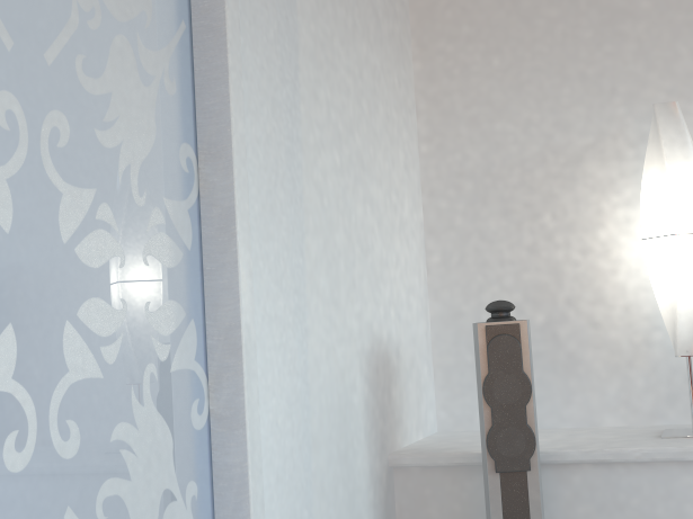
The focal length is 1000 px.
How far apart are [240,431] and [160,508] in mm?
306

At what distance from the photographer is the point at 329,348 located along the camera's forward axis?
3.26m

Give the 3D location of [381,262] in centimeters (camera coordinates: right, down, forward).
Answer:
(13, 1, 380)

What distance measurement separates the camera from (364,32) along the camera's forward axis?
12.6 ft

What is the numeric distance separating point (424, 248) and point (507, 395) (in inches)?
47.9

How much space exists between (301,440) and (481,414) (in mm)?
674

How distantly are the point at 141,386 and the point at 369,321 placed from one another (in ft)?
4.39

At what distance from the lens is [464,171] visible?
14.1ft

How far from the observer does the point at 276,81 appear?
9.98 feet

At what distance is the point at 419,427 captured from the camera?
4.08 m

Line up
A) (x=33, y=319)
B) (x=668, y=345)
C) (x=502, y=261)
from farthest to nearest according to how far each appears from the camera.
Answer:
1. (x=502, y=261)
2. (x=668, y=345)
3. (x=33, y=319)

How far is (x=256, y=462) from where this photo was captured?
269 cm

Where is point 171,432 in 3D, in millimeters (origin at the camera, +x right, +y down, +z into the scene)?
(-429, 428, 2524)

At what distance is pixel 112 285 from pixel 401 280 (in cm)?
184

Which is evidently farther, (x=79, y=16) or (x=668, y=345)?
(x=668, y=345)

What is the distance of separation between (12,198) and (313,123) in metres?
1.40

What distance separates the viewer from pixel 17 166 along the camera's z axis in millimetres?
2066

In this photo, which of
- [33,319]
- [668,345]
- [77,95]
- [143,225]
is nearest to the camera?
[33,319]

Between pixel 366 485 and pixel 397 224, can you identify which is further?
pixel 397 224

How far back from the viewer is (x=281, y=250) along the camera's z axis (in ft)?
9.78

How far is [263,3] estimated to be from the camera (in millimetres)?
2996

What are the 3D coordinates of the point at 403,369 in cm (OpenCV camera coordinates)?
(23, 43, 395)

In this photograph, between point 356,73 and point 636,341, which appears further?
point 636,341
